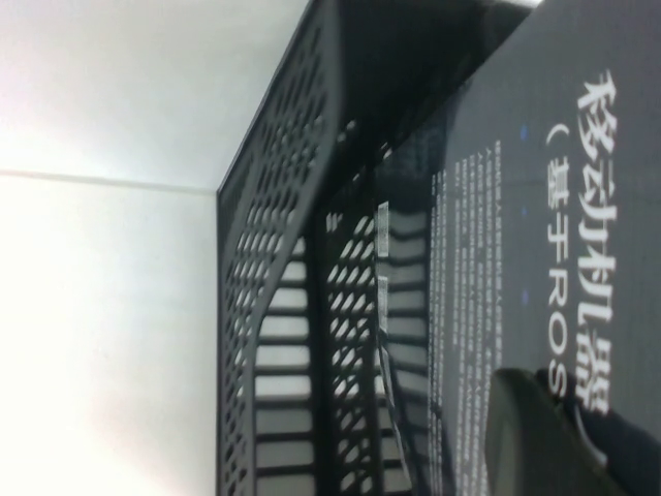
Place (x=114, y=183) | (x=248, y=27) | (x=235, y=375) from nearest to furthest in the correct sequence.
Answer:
(x=248, y=27) → (x=235, y=375) → (x=114, y=183)

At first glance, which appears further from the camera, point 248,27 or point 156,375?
point 156,375

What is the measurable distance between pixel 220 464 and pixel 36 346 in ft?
0.51

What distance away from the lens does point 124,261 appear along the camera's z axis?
0.49 metres

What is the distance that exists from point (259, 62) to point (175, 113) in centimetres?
8.4

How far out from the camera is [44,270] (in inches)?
18.30

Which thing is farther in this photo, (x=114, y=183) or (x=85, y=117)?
(x=114, y=183)

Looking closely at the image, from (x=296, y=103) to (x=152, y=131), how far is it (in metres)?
0.16

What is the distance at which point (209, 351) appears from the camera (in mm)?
486

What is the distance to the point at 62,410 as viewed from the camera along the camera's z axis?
1.428ft

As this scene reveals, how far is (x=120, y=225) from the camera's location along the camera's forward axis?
0.50m

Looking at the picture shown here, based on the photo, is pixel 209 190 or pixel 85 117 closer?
pixel 85 117

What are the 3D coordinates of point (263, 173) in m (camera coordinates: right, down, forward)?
(-0.043, -0.049, 0.391)

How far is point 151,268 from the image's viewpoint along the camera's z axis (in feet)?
1.62

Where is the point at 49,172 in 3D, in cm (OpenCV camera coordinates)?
(-22.3, -6.2, 49.1)

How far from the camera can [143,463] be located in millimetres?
440

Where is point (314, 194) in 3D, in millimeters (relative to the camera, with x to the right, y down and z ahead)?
(-9, -27, 301)

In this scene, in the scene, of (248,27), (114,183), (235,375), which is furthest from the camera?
(114,183)

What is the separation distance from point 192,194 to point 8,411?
21.4cm

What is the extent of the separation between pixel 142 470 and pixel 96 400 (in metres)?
0.06

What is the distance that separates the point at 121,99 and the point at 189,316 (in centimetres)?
17.2

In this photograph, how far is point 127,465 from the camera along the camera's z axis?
1.433 feet

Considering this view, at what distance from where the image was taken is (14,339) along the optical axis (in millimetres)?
441
